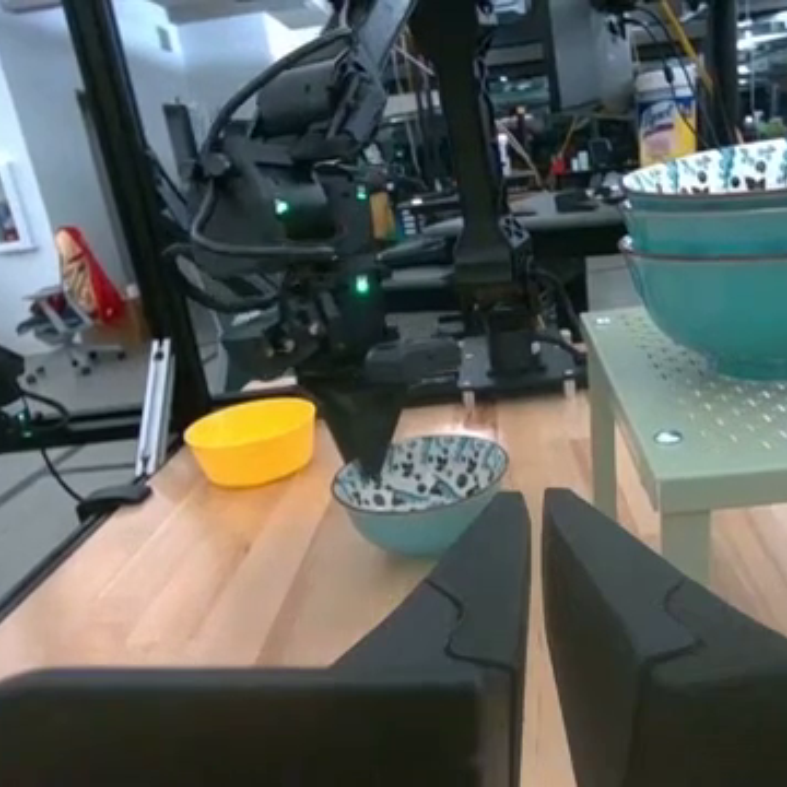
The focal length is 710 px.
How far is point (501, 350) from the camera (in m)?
0.774
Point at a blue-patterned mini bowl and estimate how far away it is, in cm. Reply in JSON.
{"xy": [777, 230], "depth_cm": 22.8}
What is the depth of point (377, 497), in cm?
50.6
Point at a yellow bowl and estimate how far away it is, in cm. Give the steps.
Pixel: (239, 447)
Edges: (194, 458), (313, 428)
Size in pixels = sqrt((313 - 194)^2 + (458 - 428)^2) = 123 px
Physical size ≈ 10.5 cm
Depth = focal length * physical size / size in pixels = 710 * 10.5 / 123 = 60.6 cm
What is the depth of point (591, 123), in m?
1.312
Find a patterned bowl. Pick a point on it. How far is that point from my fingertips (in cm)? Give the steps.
Where the fingertips would meet: pixel (537, 518), depth ≈ 10.9 cm
Patterned bowl: pixel (433, 517), depth ≈ 42.9 cm
Ahead = object depth - fingertip depth = 42.9 - 10.9 = 32.0 cm
Right of the fingertips ≈ -3.2 cm
Down from the fingertips ≈ 5.4 cm
Distance = sqrt(ahead^2 + right^2 + down^2) = sqrt(32.0^2 + (-3.2)^2 + 5.4^2) = 32.6 cm
